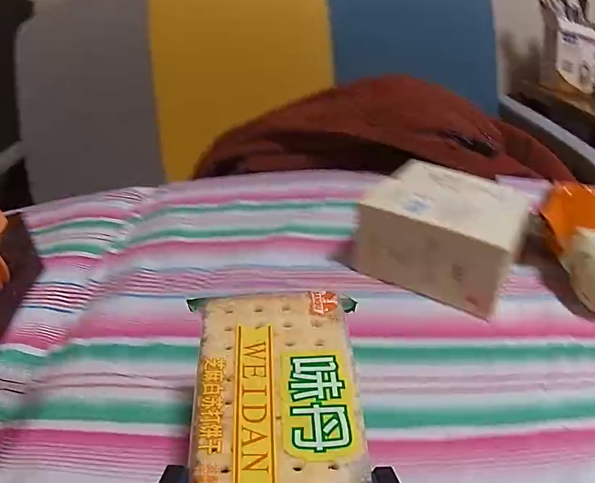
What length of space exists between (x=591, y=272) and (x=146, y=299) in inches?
11.43

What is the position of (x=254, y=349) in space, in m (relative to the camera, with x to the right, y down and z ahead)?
(-0.013, 0.032, 0.131)

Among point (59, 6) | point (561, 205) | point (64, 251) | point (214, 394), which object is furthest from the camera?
point (59, 6)

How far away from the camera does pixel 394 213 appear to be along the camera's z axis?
0.858ft

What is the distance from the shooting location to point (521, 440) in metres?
0.171

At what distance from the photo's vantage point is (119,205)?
1.409ft

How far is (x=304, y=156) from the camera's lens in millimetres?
473

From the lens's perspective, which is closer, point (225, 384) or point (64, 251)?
point (225, 384)

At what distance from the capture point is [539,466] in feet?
0.516

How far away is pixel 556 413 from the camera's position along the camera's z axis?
0.184 metres

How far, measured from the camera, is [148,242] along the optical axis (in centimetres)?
34.3

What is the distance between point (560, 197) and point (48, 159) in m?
1.059

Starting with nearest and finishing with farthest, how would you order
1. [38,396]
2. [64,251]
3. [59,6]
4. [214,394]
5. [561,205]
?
[214,394] < [38,396] < [561,205] < [64,251] < [59,6]

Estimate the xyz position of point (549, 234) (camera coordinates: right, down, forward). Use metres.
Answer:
(0.179, -0.015, 0.283)

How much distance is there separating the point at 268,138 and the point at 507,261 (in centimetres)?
31.4

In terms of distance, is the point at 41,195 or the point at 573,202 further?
the point at 41,195

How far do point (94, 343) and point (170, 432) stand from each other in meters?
0.089

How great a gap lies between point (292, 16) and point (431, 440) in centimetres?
90.9

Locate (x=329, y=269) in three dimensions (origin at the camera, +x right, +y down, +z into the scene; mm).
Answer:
(22, 19, 297)

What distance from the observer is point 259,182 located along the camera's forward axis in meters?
0.439

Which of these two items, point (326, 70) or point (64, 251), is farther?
point (326, 70)

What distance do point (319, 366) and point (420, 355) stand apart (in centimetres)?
11.7

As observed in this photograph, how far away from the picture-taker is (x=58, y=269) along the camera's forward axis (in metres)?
0.326
